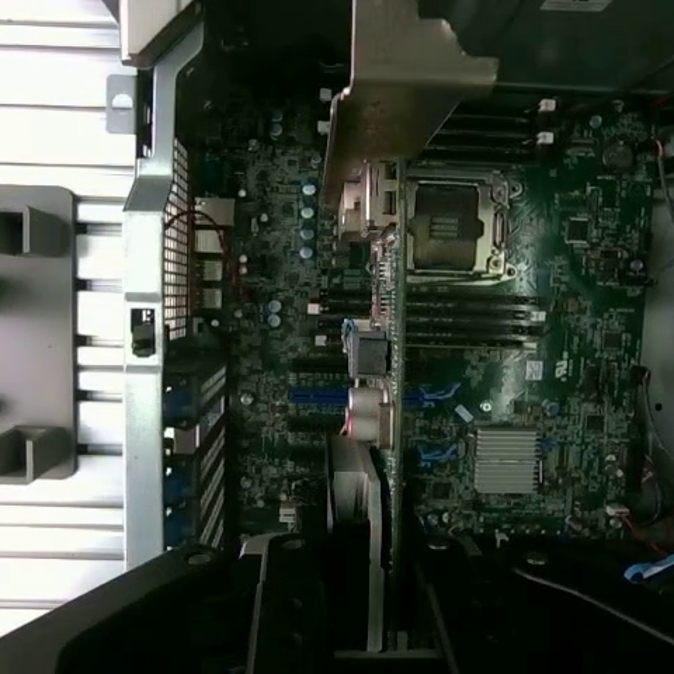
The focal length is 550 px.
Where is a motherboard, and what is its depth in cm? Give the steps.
Location: (503, 287)
Opposite edges: (205, 317), (641, 318)
Apparent span = sqrt((641 - 205)^2 + (318 - 317)^2) = 436 px
Real span ≈ 30.0 cm
Distance = focal length * real span / apparent span = 550 * 30.0 / 436 = 37.8 cm
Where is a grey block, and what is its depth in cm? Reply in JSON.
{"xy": [25, 452], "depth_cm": 37.9}
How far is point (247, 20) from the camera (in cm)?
28.7
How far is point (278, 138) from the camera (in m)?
0.367
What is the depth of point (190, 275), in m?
0.341
